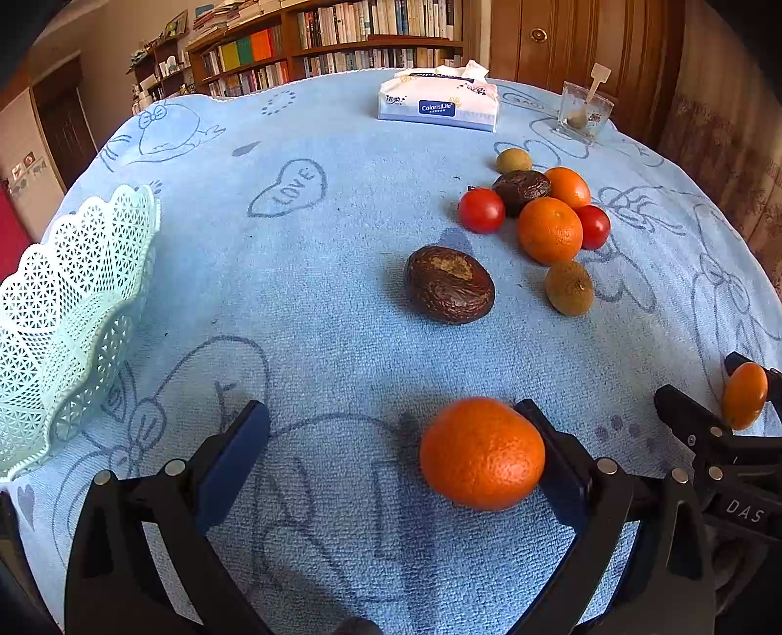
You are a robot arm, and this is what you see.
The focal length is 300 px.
Input: Would it be wrong to deny that the brown-green fruit near (x=570, y=288) is to the right of the dark brown wrinkled fruit near (x=450, y=291), from the camera's perspective?
Output: yes
Input: After spinning the image half a turn, is the brown-green fruit near (x=570, y=288) on the right-hand side?
Output: no
Input: Would the tissue pack near (x=440, y=105) need a longer hook than the brown-green fruit near (x=570, y=288) to pull it in to the camera?
Output: yes
Input: With y growing downward, would a filter keeping objects whose y is greater than the y of the round orange mandarin near (x=482, y=455) keep the brown-green fruit near (x=570, y=288)?
Output: no
Input: Suppose a depth-based mist overlay is applied to the picture. Which of the dark brown wrinkled fruit near (x=450, y=291) or the round orange mandarin near (x=482, y=455) would be hidden less by the mist?
Output: the round orange mandarin
